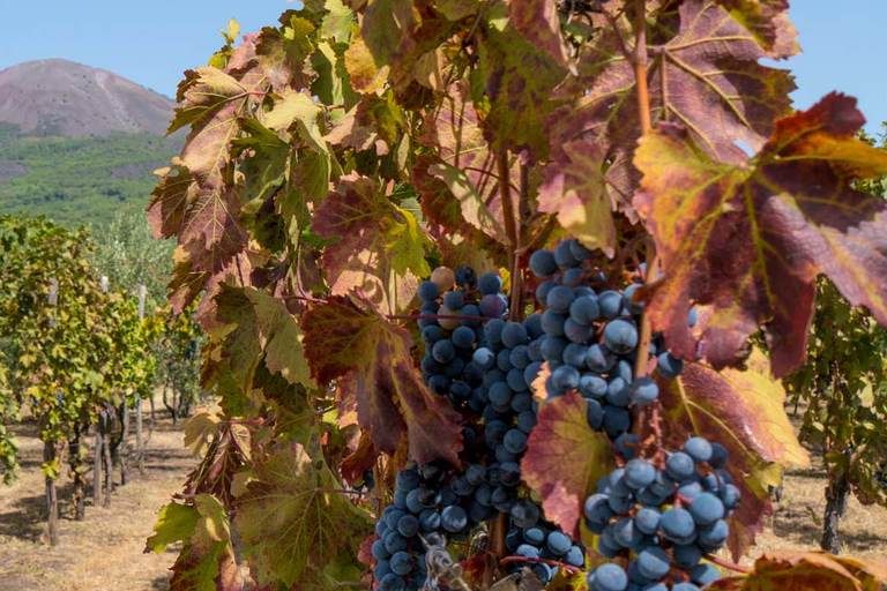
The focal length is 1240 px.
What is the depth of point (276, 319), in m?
1.02
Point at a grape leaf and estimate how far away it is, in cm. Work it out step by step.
Pixel: (736, 429)
Opposite edges: (701, 365), (770, 510)
Span in the image = sqrt((770 - 701)**2 + (510 - 365)**2) = 161 px
Real span ~ 8.2 cm
Distance from the camera = focal length * real span / span in the image = 1240 * 8.2 / 161 = 63.2 cm
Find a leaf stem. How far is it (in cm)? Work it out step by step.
Pixel: (437, 316)
Opposite edges: (386, 316), (492, 319)
Span in the image = sqrt((492 - 386)**2 + (319 - 316)**2) = 106 px
Real span ~ 6.1 cm
Distance from the camera = focal length * real span / span in the image = 1240 * 6.1 / 106 = 71.4 cm
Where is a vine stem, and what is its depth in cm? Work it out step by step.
Pixel: (511, 232)
Opposite edges: (501, 150), (519, 321)
Span in the image = sqrt((519 - 501)**2 + (321 - 150)**2) = 172 px
Real span ~ 10.3 cm
Distance from the camera = focal length * real span / span in the image = 1240 * 10.3 / 172 = 74.3 cm
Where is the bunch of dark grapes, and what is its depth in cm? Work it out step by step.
Pixel: (595, 339)
Opposite edges: (556, 249), (625, 450)
Span in the image = sqrt((625 - 556)**2 + (450 - 249)**2) = 213 px
Real span ~ 10.1 cm
Distance from the camera = focal length * real span / span in the image = 1240 * 10.1 / 213 = 58.8 cm
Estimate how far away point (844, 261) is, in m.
0.53
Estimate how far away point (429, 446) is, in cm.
69.6
